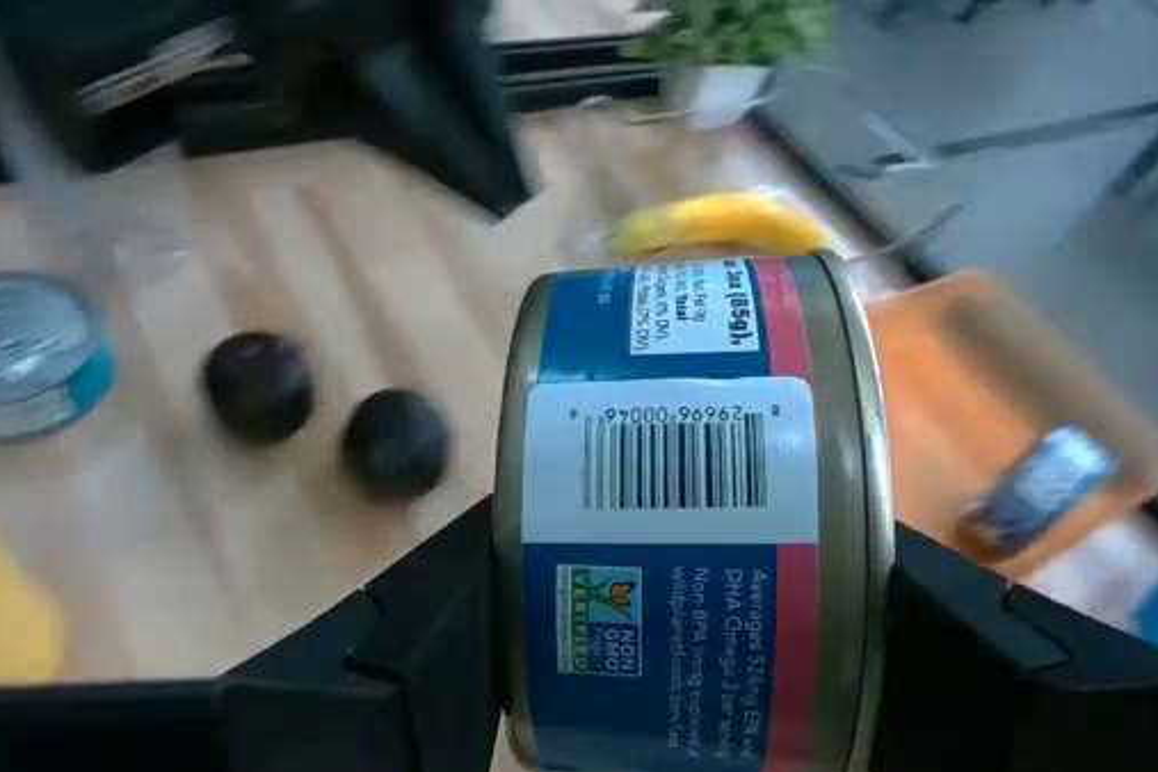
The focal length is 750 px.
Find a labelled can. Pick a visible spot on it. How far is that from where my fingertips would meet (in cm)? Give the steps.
Where the fingertips would meet: pixel (680, 531), depth: about 10.9 cm
Labelled can: pixel (686, 537), depth: about 8.1 cm
Forward = object depth - fingertip depth = 8.1 - 10.9 = -2.8 cm
Right of the fingertips: about -0.2 cm
Down from the fingertips: about -0.4 cm
Straight-line distance = sqrt(forward^2 + right^2 + down^2) = sqrt((-2.8)^2 + (-0.2)^2 + (-0.4)^2) = 2.8 cm
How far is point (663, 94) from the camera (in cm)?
68.8
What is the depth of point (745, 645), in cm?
8.2
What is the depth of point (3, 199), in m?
0.446
